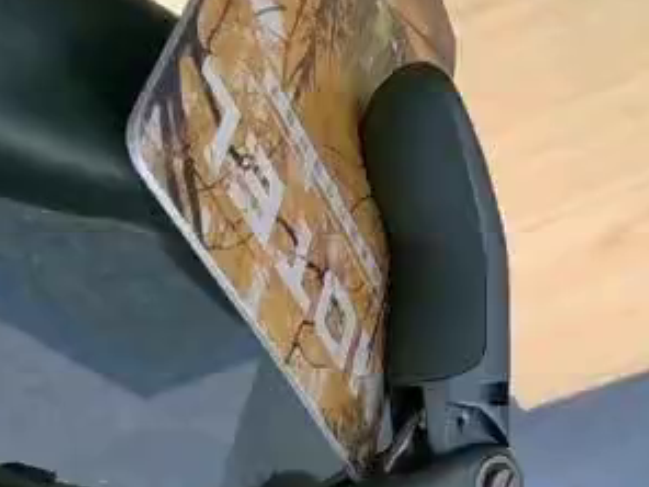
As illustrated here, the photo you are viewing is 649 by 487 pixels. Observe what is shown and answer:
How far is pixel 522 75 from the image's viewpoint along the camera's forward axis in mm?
345

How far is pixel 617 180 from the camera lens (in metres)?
0.395

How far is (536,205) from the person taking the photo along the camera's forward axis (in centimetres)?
40.4

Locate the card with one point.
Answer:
[283, 150]

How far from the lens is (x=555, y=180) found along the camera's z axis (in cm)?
39.2
